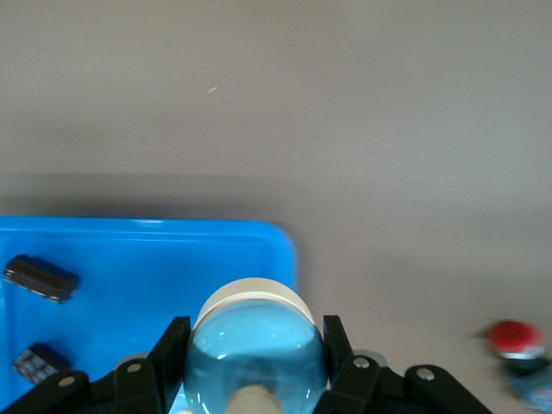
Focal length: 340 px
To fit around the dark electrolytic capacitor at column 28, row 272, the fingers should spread 31 millimetres.
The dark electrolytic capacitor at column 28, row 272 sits 318 millimetres from the camera.
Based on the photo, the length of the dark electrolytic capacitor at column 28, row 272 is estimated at 65 millimetres.
